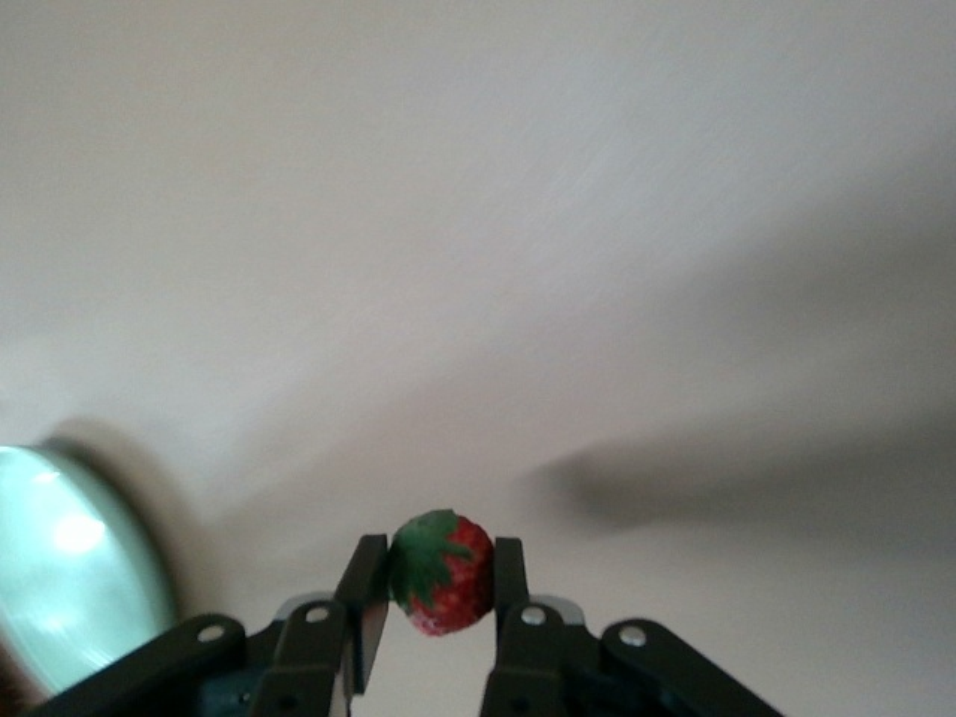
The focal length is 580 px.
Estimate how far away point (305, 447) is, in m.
0.27
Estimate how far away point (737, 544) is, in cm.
18.3
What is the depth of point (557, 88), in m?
0.18
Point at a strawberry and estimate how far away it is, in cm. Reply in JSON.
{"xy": [439, 553], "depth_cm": 14.4}
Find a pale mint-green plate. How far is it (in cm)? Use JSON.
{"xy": [84, 581], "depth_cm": 37.7}
